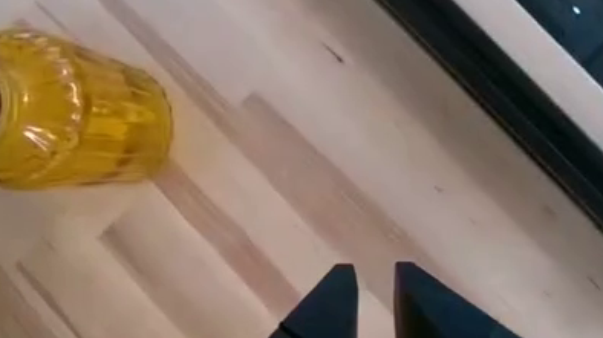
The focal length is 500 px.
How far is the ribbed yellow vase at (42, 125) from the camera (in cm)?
18.3
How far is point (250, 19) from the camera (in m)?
0.243
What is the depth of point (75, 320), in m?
0.263
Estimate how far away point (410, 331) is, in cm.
8.5
